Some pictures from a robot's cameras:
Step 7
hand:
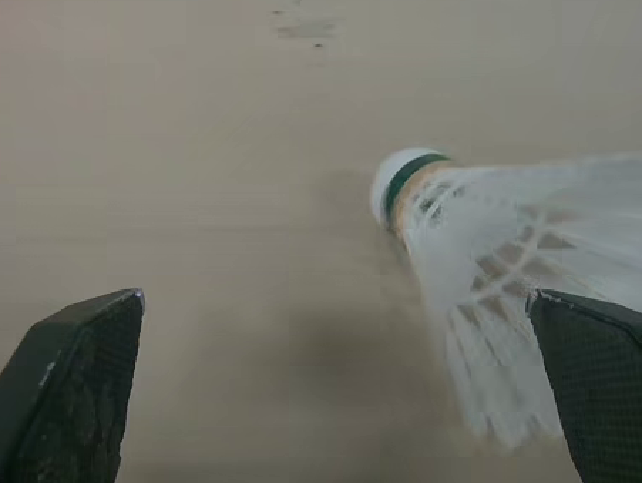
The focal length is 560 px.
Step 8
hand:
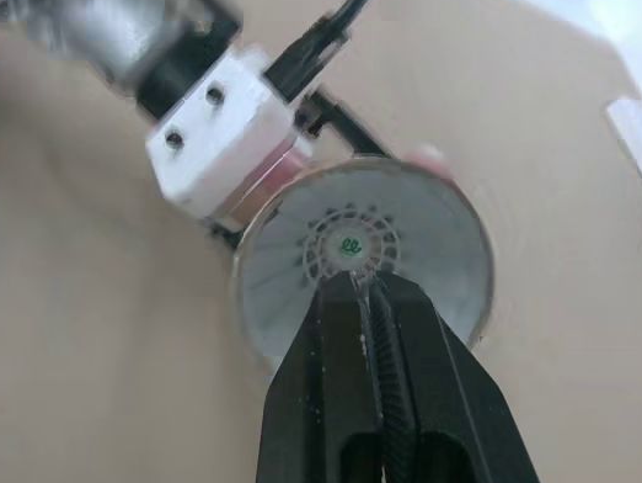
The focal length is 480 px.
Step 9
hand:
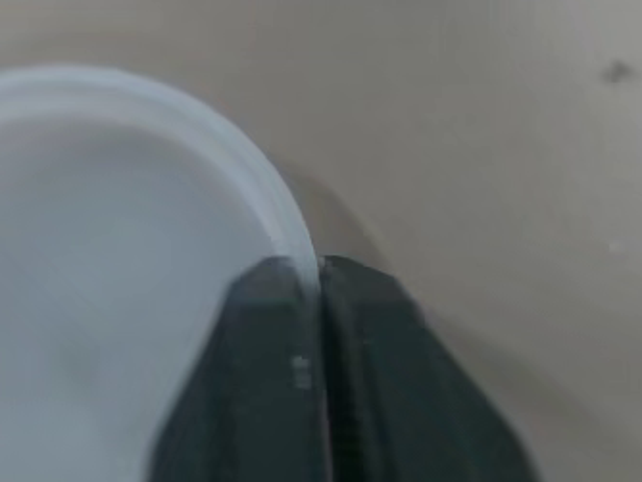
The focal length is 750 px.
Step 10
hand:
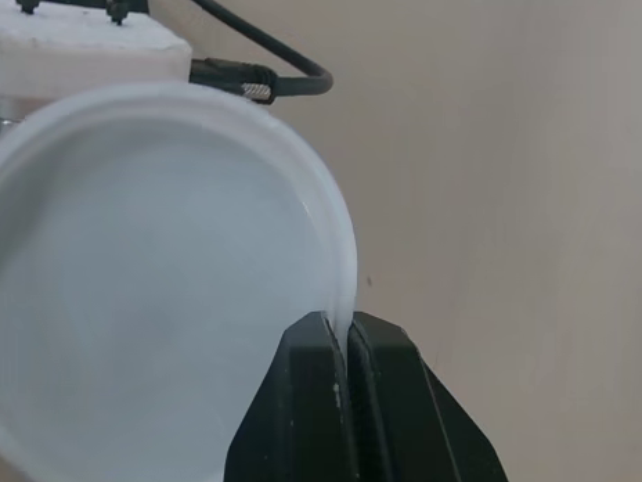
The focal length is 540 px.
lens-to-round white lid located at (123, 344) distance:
10.1 centimeters.
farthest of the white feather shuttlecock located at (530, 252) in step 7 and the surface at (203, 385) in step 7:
The white feather shuttlecock located at (530, 252) in step 7.
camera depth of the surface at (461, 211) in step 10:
33.8 centimeters.
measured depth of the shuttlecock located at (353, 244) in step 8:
13.0 centimeters.
